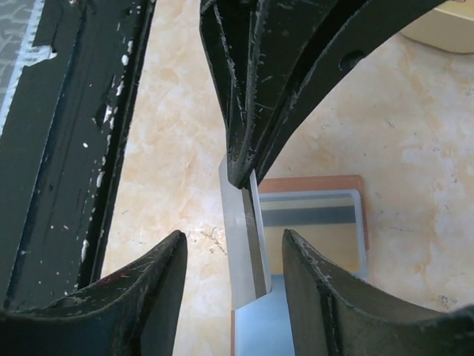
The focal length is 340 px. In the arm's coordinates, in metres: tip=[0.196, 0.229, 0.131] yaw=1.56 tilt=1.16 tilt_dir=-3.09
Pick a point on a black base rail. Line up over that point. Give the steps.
Black base rail: at (66, 158)
Where the gripper would land: (237, 242)
Error right in the picture ≈ -0.179 m
Error up in the picture ≈ 0.097 m
Picture right, in the arm's axes = (cos(yaw), sin(yaw)) = (cos(1.56), sin(1.56)) = (0.011, 1.000)
Picture up, in the arm's axes = (-sin(yaw), cos(yaw)) = (-1.000, 0.011)
Move = error right × picture right + error up × picture up = -0.179 × (0.011, 1.000) + 0.097 × (-1.000, 0.011) = (-0.099, -0.178) m
New position = tip + move = (0.196, 0.229) + (-0.099, -0.178) = (0.097, 0.051) m
Length of the move = √((-0.099)² + (-0.178)²) = 0.204 m
Lined up already (within 0.02 m)? 0.204 ≥ 0.02, so no
